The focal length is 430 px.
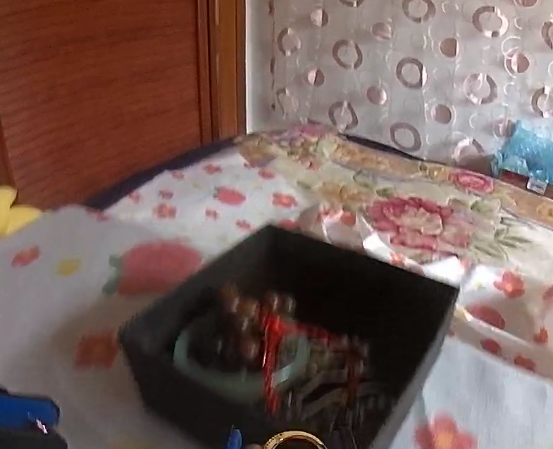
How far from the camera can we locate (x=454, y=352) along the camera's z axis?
25.0cm

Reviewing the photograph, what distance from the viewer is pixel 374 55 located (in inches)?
75.39

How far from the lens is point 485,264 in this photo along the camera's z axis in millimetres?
853

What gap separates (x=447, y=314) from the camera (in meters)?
0.198

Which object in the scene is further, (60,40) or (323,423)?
(60,40)

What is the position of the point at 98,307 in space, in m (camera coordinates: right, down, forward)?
(-0.131, 0.056, 0.296)

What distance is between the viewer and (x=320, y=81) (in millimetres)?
2115

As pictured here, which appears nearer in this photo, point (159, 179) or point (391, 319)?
point (391, 319)

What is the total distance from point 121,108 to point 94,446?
3.358 ft

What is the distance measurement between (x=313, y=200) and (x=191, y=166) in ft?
1.078

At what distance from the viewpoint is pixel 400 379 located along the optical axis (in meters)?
0.225

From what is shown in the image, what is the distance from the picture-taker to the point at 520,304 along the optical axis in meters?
0.717

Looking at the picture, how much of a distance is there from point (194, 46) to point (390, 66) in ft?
3.384

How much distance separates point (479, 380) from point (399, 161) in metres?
1.168

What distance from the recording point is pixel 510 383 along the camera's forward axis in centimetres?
22.4

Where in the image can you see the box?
(289, 338)

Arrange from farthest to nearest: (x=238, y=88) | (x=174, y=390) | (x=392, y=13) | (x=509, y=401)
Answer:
(x=238, y=88) > (x=392, y=13) > (x=509, y=401) > (x=174, y=390)

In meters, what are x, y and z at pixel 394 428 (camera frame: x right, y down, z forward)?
(0.052, 0.088, 0.170)
